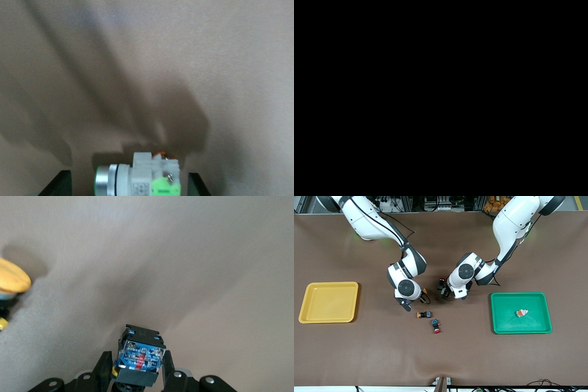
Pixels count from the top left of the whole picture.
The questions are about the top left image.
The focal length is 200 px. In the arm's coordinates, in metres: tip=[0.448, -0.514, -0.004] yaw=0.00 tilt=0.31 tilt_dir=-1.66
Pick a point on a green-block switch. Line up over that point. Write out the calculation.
Green-block switch: pixel (138, 190)
Spot straight below the gripper: (130, 184)
Error right in the image ≈ 0.008 m
Error up in the image ≈ 0.017 m (measured parallel to the ground, though from here the point appears below the landing spot)
Image right, in the arm's axes = (cos(yaw), sin(yaw)) = (cos(0.00), sin(0.00)) = (1.000, 0.000)
Image up, in the arm's axes = (-sin(yaw), cos(yaw)) = (0.000, 1.000)
Move = error right × image right + error up × image up = 0.008 × (1.000, 0.000) + 0.017 × (0.000, 1.000) = (0.008, 0.017) m
New position = tip + move = (0.448, -0.514) + (0.008, 0.017) = (0.456, -0.497) m
Distance to move = √(0.008² + 0.017²) = 0.019 m
Lined up before the move (within 0.02 m)? 0.019 < 0.02, so yes
